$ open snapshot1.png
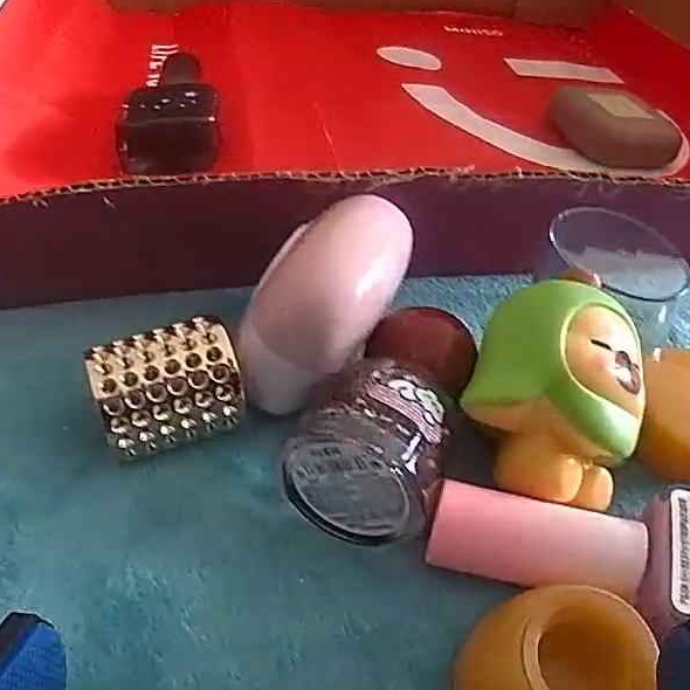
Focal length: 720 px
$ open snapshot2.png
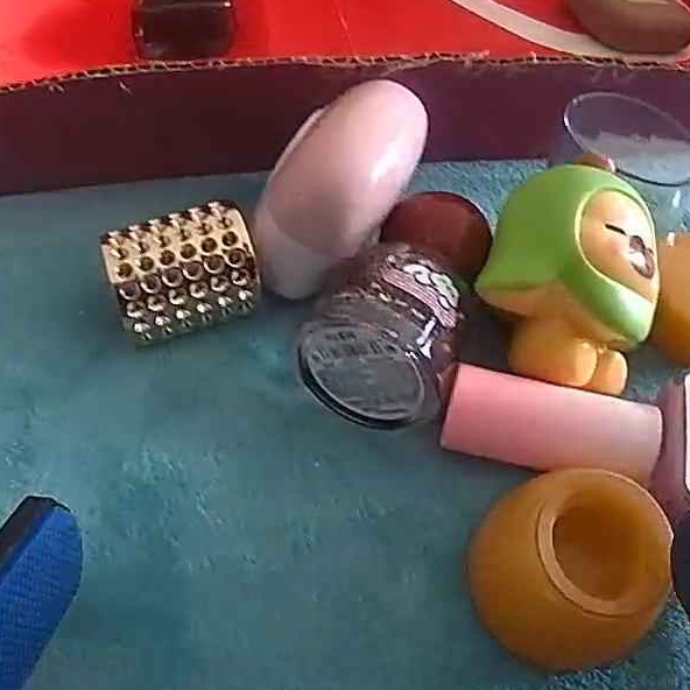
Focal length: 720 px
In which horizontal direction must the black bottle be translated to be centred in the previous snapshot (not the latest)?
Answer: Right
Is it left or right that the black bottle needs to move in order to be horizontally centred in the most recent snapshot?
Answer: Right
